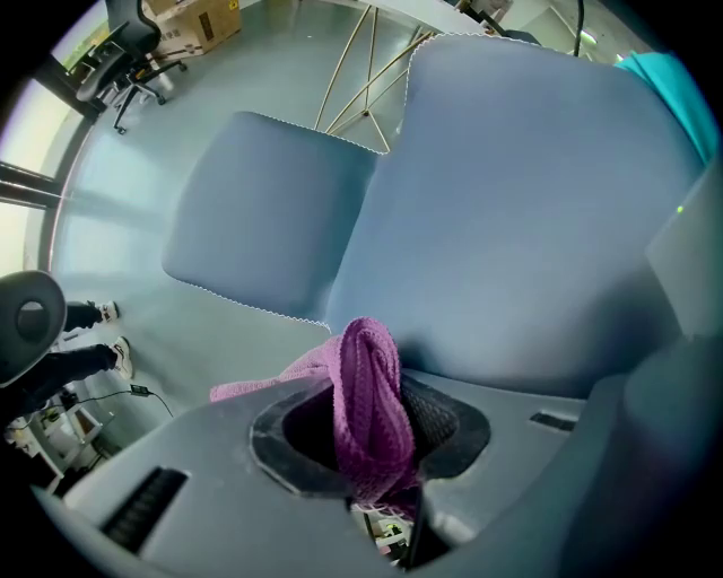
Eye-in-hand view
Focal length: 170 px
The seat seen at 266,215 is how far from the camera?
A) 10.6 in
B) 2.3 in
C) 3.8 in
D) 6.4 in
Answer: A) 10.6 in
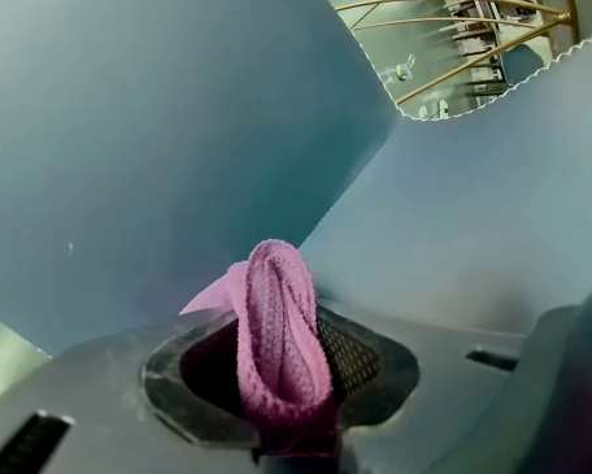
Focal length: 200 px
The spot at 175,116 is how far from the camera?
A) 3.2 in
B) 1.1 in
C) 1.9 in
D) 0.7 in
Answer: A) 3.2 in
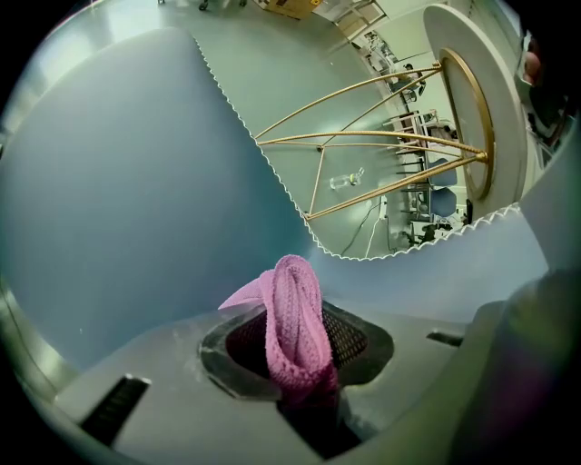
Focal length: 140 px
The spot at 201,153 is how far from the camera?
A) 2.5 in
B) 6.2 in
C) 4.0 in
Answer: C) 4.0 in
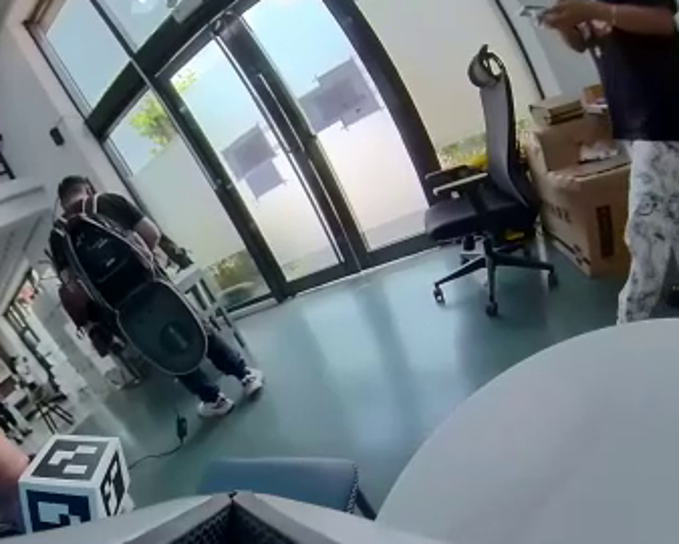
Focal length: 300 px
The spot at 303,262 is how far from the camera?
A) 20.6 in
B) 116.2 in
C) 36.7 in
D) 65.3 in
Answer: B) 116.2 in
